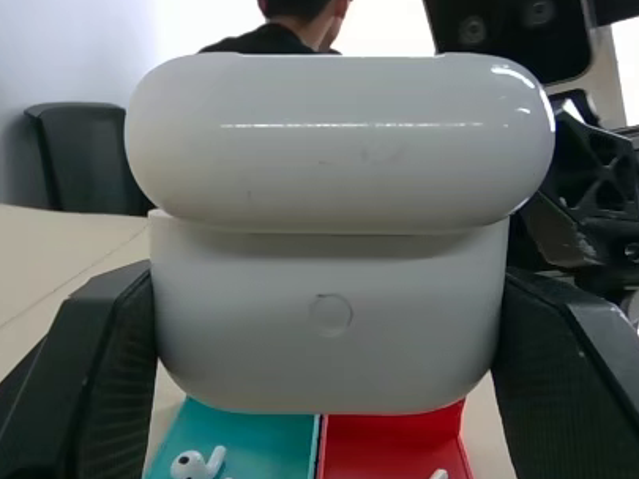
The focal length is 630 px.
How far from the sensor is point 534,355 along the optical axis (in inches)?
3.26

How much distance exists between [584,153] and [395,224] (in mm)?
96

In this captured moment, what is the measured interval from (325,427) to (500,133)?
306 millimetres

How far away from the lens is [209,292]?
86 mm

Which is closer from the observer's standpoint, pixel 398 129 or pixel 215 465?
pixel 398 129

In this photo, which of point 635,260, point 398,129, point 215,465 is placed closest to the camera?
point 398,129

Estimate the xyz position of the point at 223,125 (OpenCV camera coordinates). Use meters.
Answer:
(-0.012, -0.014, 0.075)

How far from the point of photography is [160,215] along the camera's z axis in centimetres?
8.9

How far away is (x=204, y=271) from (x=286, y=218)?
16mm

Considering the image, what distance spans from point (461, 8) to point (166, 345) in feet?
0.46

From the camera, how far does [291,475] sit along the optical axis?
0.33m

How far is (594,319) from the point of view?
0.247 feet

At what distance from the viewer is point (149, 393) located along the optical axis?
88 mm

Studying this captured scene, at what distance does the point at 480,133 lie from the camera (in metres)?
0.08

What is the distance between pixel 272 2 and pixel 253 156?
3.299 feet

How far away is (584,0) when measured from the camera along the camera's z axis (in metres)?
0.17

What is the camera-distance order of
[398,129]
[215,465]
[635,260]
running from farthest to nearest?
[215,465] → [635,260] → [398,129]

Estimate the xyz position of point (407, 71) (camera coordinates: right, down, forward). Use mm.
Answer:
(11, -21, 80)

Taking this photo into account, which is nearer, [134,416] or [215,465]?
[134,416]

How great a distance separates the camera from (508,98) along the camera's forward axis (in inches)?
3.06

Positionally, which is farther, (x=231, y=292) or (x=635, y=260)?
(x=635, y=260)

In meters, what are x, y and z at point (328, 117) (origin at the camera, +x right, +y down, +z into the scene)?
(0.001, -0.015, 0.075)

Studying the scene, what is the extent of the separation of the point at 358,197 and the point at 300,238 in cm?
1.2
